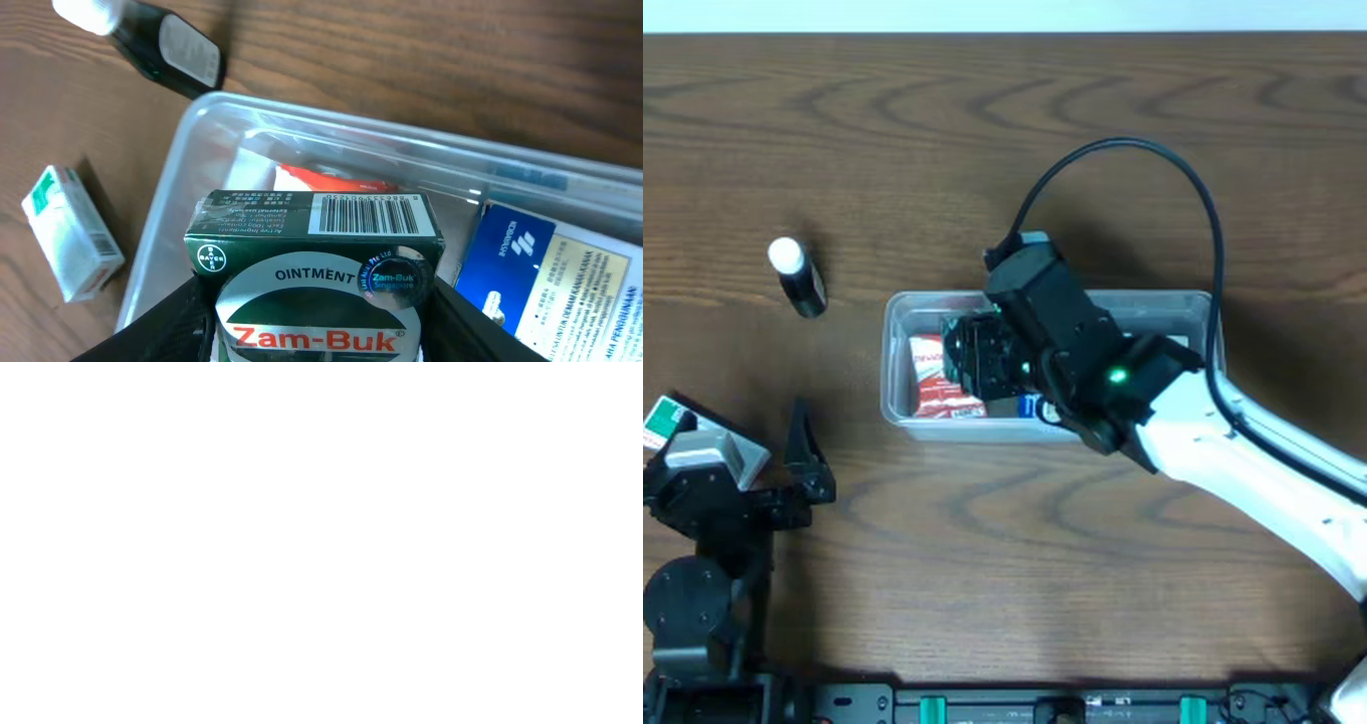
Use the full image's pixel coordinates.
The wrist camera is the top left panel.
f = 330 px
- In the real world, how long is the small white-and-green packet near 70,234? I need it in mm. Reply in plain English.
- About 125 millimeters, I think.
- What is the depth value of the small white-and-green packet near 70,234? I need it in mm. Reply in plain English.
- It's roughly 274 millimeters from the lens.
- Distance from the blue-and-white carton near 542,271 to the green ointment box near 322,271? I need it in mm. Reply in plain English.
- ~121 millimeters
